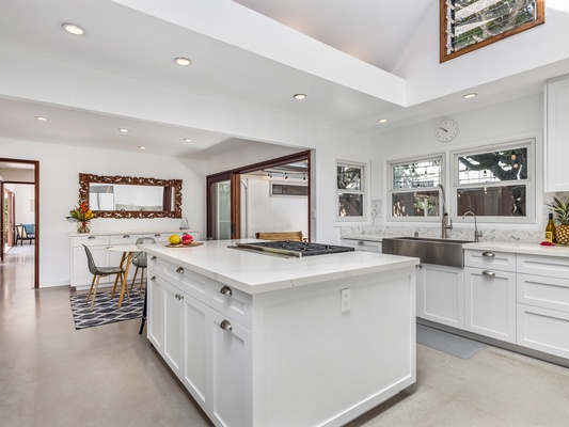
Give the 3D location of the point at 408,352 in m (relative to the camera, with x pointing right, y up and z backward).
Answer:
(0.79, -0.89, -2.05)

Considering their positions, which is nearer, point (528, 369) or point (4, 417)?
point (4, 417)

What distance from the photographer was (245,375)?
1.40 meters

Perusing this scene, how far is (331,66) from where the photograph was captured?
2.69m

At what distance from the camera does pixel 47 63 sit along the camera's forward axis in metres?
2.36

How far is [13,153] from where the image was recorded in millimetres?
4967

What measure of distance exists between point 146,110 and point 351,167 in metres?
2.75

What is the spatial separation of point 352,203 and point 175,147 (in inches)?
127

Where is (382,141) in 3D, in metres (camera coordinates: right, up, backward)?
(1.38, 1.01, -4.50)

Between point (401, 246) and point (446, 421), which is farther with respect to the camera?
point (401, 246)

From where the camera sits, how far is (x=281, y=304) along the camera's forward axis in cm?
145

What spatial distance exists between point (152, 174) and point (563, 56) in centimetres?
606

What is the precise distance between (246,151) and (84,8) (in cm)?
371

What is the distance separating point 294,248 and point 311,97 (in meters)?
1.58

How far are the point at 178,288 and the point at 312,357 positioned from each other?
1.03 metres

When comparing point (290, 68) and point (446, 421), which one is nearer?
point (446, 421)

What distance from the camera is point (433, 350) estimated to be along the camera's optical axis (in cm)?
276

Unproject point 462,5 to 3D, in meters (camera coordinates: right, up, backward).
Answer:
(1.64, 1.91, -2.95)

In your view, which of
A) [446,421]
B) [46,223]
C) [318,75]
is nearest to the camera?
[446,421]

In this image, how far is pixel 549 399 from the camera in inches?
80.1

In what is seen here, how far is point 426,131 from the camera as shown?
398 centimetres

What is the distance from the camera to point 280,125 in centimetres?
372

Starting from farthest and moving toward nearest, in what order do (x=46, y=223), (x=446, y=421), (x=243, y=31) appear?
(x=46, y=223), (x=243, y=31), (x=446, y=421)
